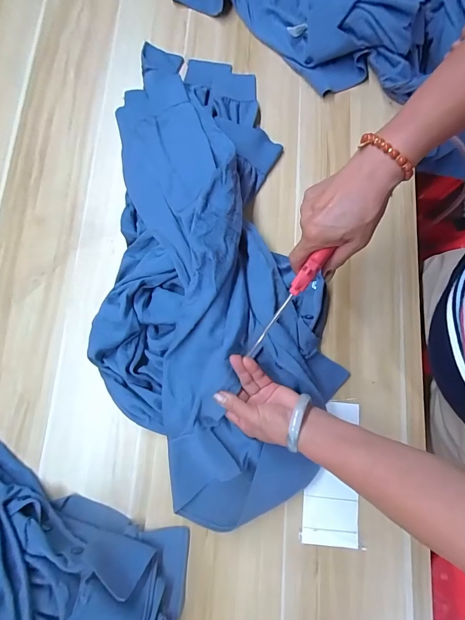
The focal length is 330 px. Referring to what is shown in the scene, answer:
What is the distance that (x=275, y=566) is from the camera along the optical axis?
0.47 metres

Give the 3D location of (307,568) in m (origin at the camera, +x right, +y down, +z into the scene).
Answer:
(0.099, 0.341, 0.438)

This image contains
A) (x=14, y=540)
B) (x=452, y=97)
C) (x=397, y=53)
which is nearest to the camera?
(x=452, y=97)

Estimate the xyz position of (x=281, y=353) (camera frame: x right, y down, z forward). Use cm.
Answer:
(6.9, 6.1, 47.0)

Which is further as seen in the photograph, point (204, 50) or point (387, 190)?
point (204, 50)

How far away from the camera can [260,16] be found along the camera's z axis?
23.54 inches

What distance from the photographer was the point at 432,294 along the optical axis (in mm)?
542

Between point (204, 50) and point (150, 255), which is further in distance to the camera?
point (204, 50)

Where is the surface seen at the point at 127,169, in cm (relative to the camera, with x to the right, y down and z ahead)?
(-16.8, -22.6, 53.4)

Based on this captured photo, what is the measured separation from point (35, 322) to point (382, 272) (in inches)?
21.46

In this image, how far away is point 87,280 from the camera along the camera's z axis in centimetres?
52.0

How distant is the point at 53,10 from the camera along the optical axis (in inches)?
23.78

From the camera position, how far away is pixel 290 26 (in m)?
0.58

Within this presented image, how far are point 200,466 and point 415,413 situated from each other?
0.32 metres

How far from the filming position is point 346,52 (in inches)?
22.65

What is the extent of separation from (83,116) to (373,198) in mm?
536

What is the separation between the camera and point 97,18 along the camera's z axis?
0.62 m

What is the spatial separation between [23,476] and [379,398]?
521 millimetres

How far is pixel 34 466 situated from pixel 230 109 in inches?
25.23

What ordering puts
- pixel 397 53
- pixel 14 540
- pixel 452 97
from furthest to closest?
1. pixel 397 53
2. pixel 14 540
3. pixel 452 97

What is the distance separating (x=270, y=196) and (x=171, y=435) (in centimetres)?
41.5

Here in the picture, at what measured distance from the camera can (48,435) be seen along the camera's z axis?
48.3 cm

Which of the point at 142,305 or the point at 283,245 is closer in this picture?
the point at 142,305
